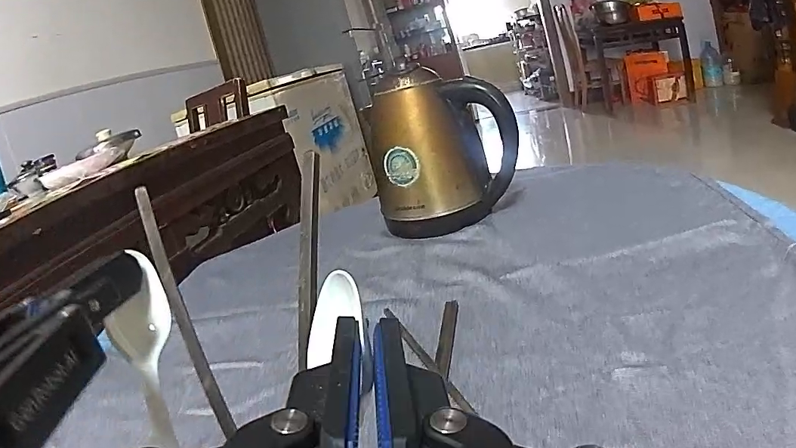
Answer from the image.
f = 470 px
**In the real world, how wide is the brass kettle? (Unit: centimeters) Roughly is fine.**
20

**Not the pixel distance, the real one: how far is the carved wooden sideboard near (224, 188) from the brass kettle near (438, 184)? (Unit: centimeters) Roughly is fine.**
47

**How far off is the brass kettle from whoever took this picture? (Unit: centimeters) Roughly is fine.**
58

